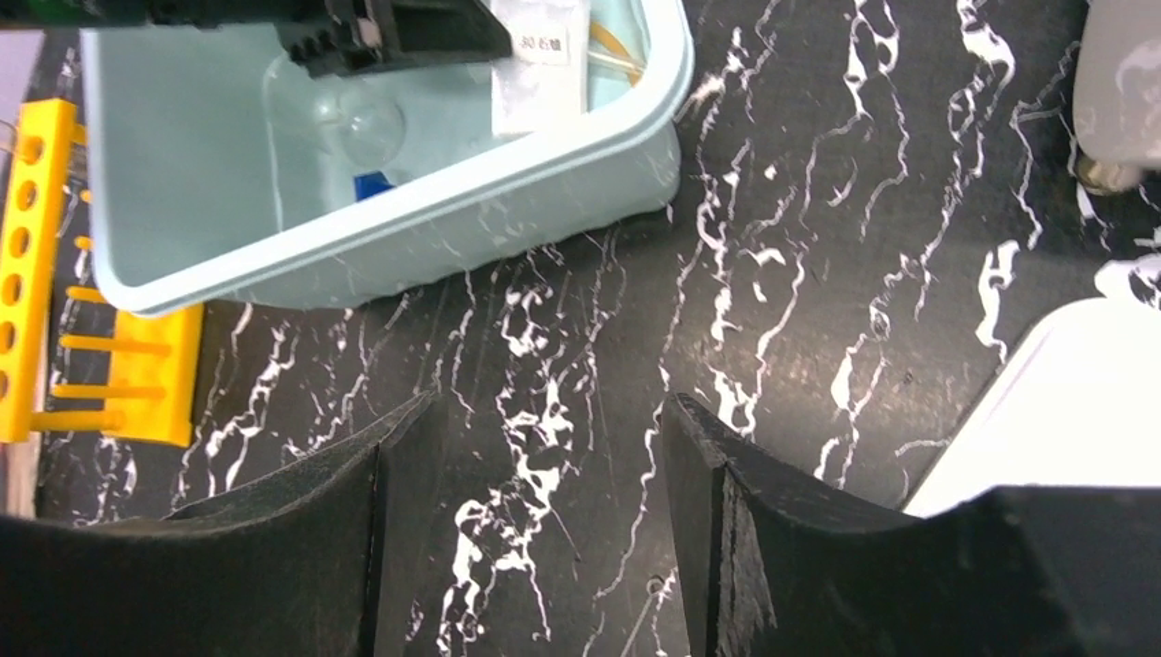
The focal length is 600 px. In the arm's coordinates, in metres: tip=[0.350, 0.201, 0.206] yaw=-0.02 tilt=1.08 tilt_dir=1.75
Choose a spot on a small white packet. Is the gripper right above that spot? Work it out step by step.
Small white packet: pixel (538, 78)
Where the gripper would land: (682, 421)
Gap right in the picture ≈ -0.070 m
Gap up in the picture ≈ 0.199 m
Picture right, in the arm's axes = (cos(yaw), sin(yaw)) = (cos(-0.02), sin(-0.02)) = (1.000, -0.020)
Picture up, in the arm's axes = (-sin(yaw), cos(yaw)) = (0.020, 1.000)
Move = gap right * picture right + gap up * picture up = -0.070 * (1.000, -0.020) + 0.199 * (0.020, 1.000) = (-0.066, 0.200) m
Target = tip + move = (0.350, 0.201) + (-0.066, 0.200) = (0.284, 0.401) m
Distance to move = sqrt((-0.066)^2 + 0.200^2) = 0.211 m
Lined up (within 0.02 m)? 0.211 >= 0.02, so no
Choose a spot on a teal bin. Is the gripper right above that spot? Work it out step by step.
Teal bin: pixel (232, 219)
Where the gripper would land: (682, 421)
Gap right in the picture ≈ -0.249 m
Gap up in the picture ≈ 0.121 m
Picture right, in the arm's axes = (cos(yaw), sin(yaw)) = (cos(-0.02), sin(-0.02)) = (1.000, -0.020)
Picture up, in the arm's axes = (-sin(yaw), cos(yaw)) = (0.020, 1.000)
Move = gap right * picture right + gap up * picture up = -0.249 * (1.000, -0.020) + 0.121 * (0.020, 1.000) = (-0.247, 0.126) m
Target = tip + move = (0.350, 0.201) + (-0.247, 0.126) = (0.103, 0.327) m
Distance to move = sqrt((-0.247)^2 + 0.126^2) = 0.277 m
Lined up (within 0.02 m)? 0.277 >= 0.02, so no
